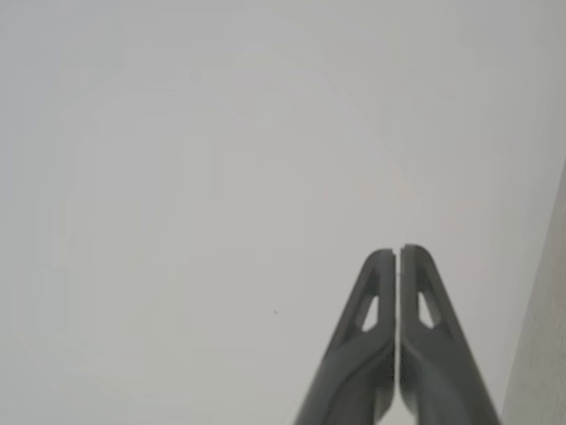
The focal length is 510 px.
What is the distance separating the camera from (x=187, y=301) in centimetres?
68.5

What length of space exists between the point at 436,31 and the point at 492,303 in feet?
1.203

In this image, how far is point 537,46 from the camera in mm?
517

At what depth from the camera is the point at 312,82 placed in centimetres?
54.7

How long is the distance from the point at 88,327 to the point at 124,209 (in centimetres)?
18.4

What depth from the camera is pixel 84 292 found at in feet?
2.300

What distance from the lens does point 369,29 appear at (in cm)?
53.2

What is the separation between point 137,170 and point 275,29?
0.729 feet

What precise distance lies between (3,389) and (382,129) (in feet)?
2.059

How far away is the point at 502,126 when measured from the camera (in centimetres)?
56.0

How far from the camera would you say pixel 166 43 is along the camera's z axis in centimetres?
54.9

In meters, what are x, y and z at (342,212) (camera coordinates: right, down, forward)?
(0.070, 0.000, 0.604)

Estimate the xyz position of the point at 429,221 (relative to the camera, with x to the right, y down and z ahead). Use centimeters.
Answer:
(17.9, 1.1, 61.3)

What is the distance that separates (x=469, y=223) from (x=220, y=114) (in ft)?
1.058

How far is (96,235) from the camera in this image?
664 millimetres

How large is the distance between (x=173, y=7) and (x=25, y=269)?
0.373 metres

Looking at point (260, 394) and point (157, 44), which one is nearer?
point (157, 44)

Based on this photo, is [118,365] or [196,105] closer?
[196,105]

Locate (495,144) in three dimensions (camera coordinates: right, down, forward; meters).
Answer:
(0.248, -0.082, 0.569)

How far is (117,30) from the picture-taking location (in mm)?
553
